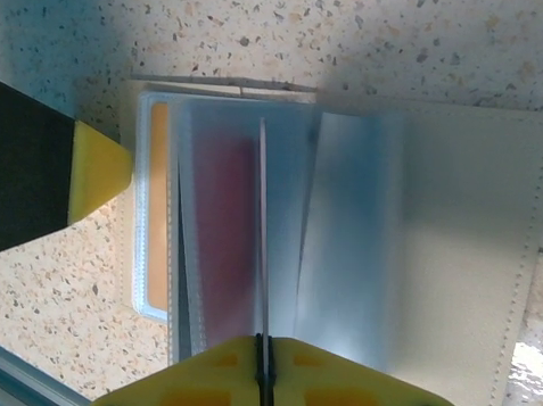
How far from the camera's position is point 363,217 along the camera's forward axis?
0.152m

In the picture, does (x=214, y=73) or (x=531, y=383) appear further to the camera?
(x=214, y=73)

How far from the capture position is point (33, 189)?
14.1cm

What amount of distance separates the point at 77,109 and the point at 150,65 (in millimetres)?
46

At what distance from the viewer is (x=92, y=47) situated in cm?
19.1

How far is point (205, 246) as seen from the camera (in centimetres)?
11.7

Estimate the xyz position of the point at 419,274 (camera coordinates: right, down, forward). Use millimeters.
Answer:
(50, 24, 152)

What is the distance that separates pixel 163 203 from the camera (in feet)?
0.623

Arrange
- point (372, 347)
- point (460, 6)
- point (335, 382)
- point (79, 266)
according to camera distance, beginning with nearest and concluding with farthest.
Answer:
1. point (335, 382)
2. point (460, 6)
3. point (372, 347)
4. point (79, 266)

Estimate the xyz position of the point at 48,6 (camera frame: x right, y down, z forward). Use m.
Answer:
(-0.101, -0.090, 0.196)

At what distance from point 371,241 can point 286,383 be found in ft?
0.293

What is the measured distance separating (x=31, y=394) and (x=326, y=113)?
0.778 feet

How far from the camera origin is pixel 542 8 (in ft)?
0.411

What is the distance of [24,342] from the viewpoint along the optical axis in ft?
0.810

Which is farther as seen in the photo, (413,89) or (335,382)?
(413,89)

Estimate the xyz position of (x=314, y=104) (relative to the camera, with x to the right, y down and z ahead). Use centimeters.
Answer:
(1.5, -3.5, 15.6)

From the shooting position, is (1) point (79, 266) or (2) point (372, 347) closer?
(2) point (372, 347)

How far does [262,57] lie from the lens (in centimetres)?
16.1

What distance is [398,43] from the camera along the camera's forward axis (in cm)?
14.2

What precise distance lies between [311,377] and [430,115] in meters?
0.099

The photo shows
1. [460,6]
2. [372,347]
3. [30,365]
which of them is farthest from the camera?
[30,365]

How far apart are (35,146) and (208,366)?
10.2cm
